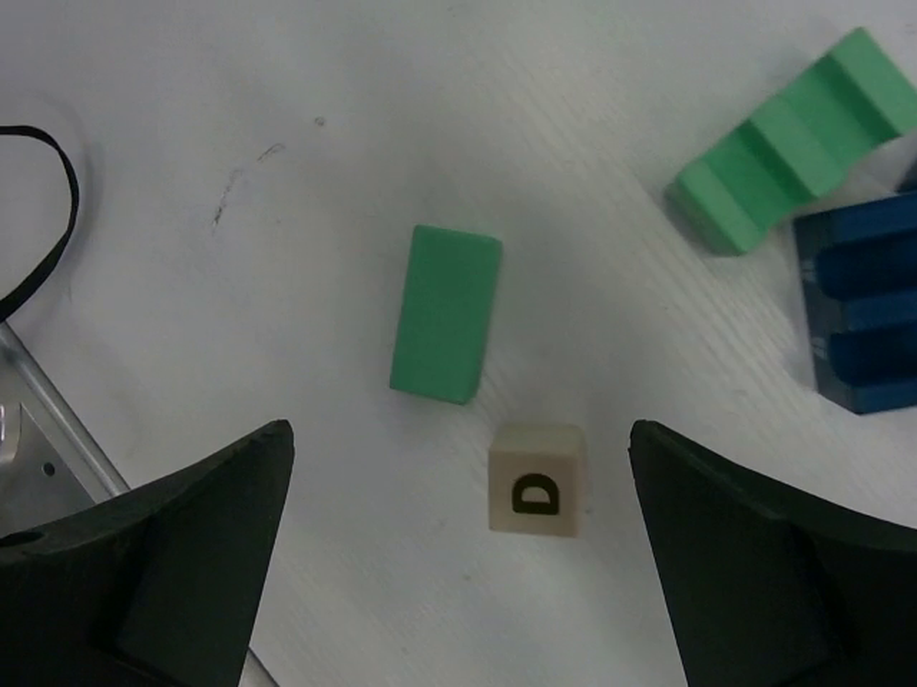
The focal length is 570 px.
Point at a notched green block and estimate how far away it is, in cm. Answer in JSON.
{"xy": [795, 143], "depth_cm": 14.7}
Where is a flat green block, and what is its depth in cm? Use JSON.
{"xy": [446, 312], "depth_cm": 18.5}
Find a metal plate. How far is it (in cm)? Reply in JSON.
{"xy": [29, 430], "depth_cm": 23.9}
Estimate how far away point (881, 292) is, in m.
0.15
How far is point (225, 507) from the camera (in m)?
0.11
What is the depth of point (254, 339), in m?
0.22
